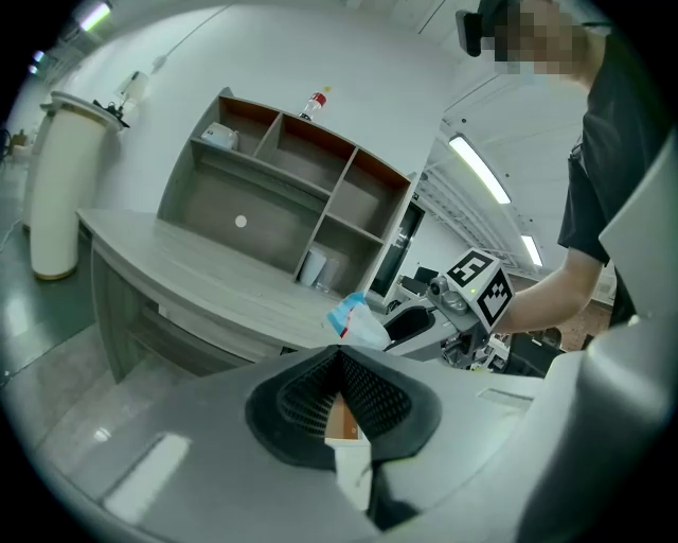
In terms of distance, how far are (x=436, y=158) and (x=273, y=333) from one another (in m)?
3.132

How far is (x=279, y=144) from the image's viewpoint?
0.560m

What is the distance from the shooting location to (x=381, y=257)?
0.637 meters

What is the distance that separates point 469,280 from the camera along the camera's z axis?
15.8 cm

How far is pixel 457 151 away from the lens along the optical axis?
4.334ft

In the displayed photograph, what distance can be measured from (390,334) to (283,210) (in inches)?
24.13

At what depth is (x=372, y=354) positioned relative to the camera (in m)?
0.094

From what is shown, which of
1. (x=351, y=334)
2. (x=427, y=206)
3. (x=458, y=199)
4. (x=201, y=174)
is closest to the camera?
(x=351, y=334)

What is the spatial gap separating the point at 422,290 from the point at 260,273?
3.102 metres

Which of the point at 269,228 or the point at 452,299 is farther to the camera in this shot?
the point at 269,228

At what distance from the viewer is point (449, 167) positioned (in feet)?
6.815

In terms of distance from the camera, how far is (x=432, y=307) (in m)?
0.209

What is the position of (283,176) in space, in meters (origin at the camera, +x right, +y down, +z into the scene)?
(-0.205, -0.334, 0.522)

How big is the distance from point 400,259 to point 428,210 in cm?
146.2

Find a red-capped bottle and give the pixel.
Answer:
(315, 105)

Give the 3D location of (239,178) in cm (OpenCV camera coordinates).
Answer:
(-42.2, -38.0, 56.5)

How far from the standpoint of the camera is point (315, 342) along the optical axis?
0.292m

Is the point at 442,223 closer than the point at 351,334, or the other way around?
the point at 351,334
